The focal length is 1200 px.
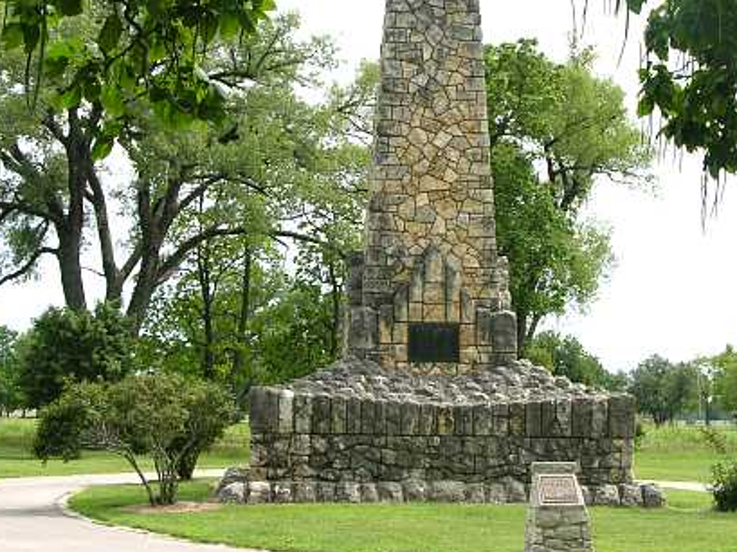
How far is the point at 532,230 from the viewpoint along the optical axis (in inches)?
1482

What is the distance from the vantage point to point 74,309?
3669cm

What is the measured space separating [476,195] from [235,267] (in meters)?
29.7

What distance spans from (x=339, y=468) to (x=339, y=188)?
2164cm

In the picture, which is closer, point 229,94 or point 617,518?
point 617,518

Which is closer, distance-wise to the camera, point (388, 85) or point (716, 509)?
point (716, 509)

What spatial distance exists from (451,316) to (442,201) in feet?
7.17

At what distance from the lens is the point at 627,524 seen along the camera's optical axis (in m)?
15.3

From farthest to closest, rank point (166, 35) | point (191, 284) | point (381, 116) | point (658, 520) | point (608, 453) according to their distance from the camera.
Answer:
point (191, 284) > point (381, 116) > point (608, 453) > point (658, 520) > point (166, 35)

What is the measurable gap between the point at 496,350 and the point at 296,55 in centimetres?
1980

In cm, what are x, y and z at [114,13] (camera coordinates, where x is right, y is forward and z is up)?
(-115, 546, 119)

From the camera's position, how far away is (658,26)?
7887 millimetres

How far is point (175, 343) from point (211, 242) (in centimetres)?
460

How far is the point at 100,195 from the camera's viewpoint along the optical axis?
126ft

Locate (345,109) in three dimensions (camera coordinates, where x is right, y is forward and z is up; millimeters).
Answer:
(-810, 41417, 5761)

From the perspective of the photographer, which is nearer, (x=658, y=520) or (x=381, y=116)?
(x=658, y=520)

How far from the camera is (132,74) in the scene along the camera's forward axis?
6.07m

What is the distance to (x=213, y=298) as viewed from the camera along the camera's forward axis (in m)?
51.6

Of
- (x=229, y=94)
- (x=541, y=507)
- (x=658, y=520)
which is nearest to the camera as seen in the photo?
(x=541, y=507)

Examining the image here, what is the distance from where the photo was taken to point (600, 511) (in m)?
17.2

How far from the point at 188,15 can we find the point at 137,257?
3426 cm

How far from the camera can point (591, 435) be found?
18.8 metres

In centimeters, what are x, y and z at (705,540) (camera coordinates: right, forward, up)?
(380, 1349, -298)
